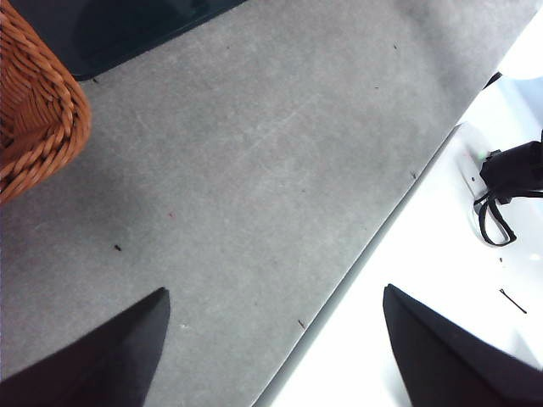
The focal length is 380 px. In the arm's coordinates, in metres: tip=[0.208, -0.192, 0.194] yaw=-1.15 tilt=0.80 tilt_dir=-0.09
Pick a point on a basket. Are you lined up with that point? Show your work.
Basket: pixel (44, 105)
Where the gripper would land, going straight down: (167, 316)
Offset right in the image ≈ -0.090 m
Offset up in the image ≈ 0.110 m
Image right, in the arm's axes = (cos(yaw), sin(yaw)) = (cos(-1.15), sin(-1.15)) = (0.408, -0.913)
Image up, in the arm's axes = (-sin(yaw), cos(yaw)) = (0.913, 0.408)
Move = offset right × image right + offset up × image up = -0.090 × (0.408, -0.913) + 0.110 × (0.913, 0.408) = (0.064, 0.127) m
Goal = tip + move = (0.208, -0.192) + (0.064, 0.127) = (0.272, -0.065) m
Distance to move = √(0.064² + 0.127²) = 0.142 m
Lined up (within 0.02 m)? 0.142 ≥ 0.02, so no
